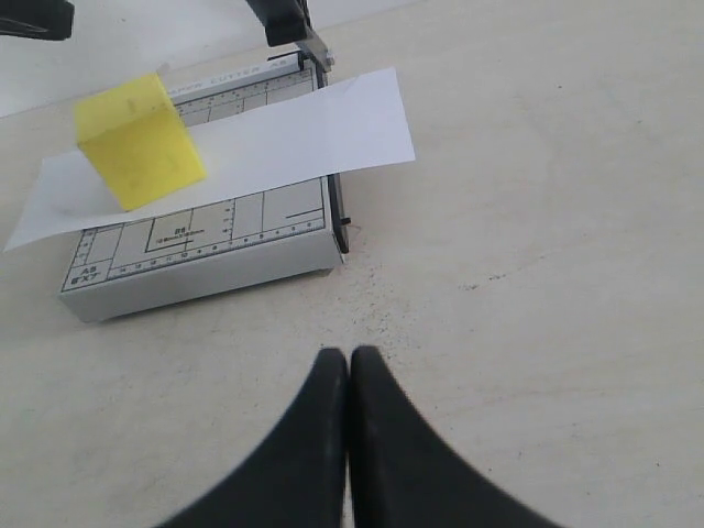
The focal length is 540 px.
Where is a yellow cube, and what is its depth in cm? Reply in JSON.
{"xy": [130, 129], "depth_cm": 34.8}
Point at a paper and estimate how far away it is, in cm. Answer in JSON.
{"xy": [343, 127], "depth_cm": 38.7}
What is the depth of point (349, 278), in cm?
34.2
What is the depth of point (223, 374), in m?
0.314
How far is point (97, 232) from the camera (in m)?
0.376
